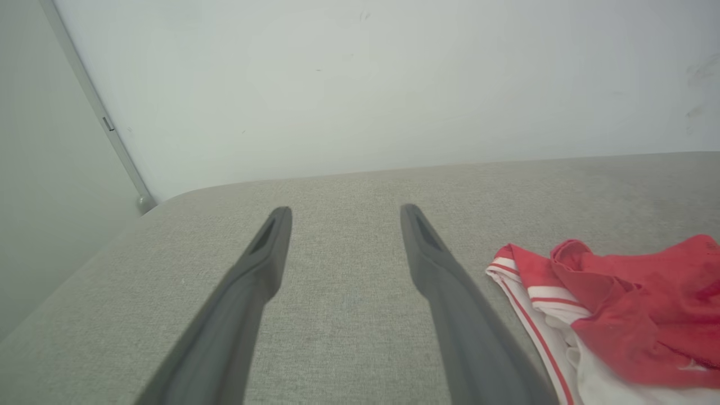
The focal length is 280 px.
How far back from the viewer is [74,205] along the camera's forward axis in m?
0.588

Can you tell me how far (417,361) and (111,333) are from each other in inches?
10.85

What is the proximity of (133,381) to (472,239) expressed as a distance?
0.327 metres

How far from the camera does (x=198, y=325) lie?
0.212ft

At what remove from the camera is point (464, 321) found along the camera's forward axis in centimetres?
6.2

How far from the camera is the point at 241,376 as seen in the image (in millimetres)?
67

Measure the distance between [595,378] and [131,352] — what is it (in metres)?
0.347

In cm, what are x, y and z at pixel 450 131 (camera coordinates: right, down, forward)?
(21.3, -14.7, 65.1)

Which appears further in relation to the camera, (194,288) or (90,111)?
(90,111)

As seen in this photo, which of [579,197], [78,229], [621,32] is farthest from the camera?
[78,229]

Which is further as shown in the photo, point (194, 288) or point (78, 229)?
point (78, 229)

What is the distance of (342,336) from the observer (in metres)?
0.219

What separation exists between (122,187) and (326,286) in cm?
76.1

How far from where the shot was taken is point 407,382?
18.8 cm

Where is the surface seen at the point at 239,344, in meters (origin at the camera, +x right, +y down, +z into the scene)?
(-0.030, 0.038, 0.067)

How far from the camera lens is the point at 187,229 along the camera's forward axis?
0.379 metres

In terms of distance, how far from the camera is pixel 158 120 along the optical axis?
68.0 centimetres

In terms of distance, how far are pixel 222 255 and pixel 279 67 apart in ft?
1.492

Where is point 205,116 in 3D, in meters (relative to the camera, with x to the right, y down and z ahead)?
(-0.381, -0.192, 0.668)

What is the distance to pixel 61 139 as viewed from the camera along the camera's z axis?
0.564 meters

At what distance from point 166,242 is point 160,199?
0.567m

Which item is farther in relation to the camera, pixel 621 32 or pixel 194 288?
pixel 621 32

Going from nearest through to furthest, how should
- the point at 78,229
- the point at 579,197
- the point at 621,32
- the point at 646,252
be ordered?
the point at 646,252 → the point at 579,197 → the point at 621,32 → the point at 78,229
